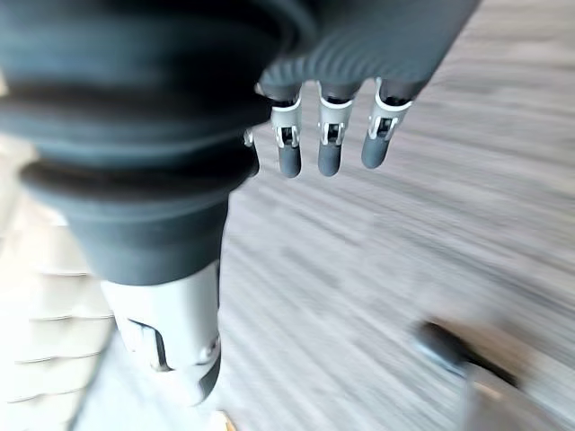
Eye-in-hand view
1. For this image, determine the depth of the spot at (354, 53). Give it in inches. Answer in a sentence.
Relative to the camera, the spot at (354, 53) sits at a depth of 2.8 in.
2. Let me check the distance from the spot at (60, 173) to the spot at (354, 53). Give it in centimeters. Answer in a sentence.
The vector from the spot at (60, 173) to the spot at (354, 53) has a length of 7.1 cm.
